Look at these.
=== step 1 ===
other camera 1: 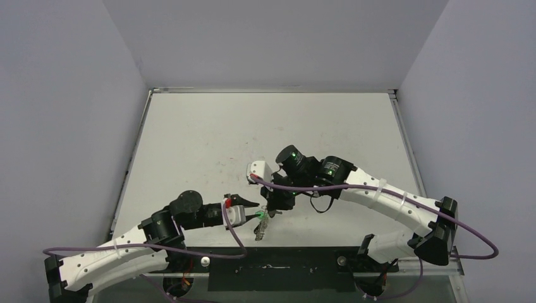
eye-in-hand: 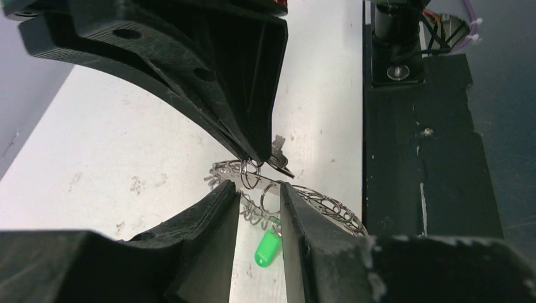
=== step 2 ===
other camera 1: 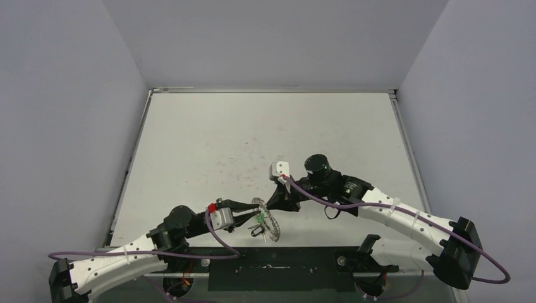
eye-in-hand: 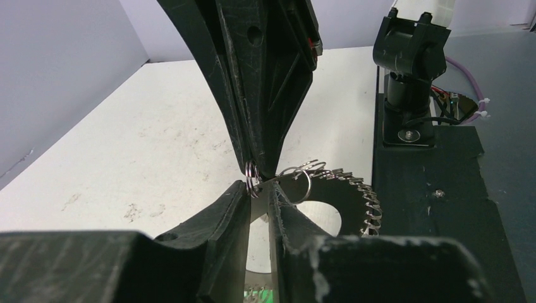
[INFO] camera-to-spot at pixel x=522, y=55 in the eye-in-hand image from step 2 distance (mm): 498
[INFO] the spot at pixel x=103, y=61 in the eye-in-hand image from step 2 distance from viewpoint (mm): 783
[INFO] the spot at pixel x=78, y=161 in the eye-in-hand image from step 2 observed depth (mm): 562
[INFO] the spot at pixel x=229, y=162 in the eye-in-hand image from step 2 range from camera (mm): 464
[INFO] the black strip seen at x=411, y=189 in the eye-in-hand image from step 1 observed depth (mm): 323
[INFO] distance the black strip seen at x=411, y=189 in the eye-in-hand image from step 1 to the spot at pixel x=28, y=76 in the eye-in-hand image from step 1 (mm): 831
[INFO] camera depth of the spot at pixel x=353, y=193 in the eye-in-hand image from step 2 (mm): 164
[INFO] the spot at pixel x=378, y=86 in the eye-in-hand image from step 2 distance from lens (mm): 526
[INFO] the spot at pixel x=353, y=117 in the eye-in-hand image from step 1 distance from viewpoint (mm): 393
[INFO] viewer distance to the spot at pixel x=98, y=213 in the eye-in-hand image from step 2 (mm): 442
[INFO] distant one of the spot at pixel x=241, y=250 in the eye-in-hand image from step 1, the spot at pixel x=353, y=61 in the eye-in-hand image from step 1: spot at pixel x=353, y=61 in the eye-in-hand image from step 1
